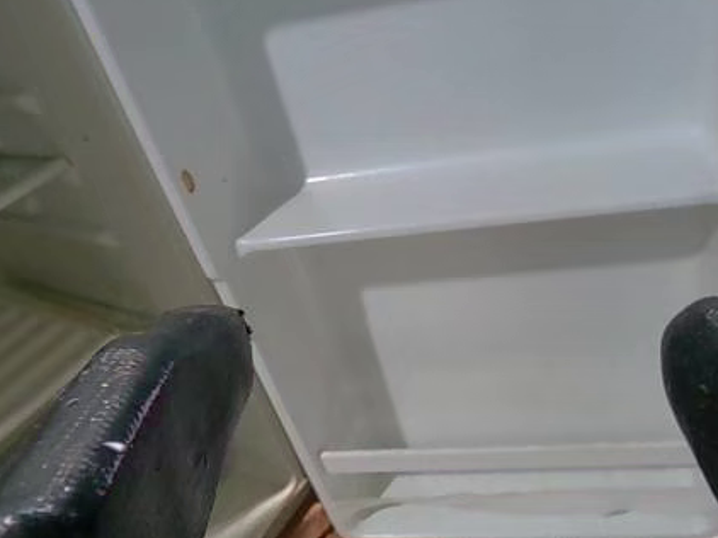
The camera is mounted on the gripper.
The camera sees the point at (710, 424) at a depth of 84 millimeters.
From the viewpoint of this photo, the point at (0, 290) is 788 millimeters away.
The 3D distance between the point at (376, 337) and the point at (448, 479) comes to 160 millimeters.
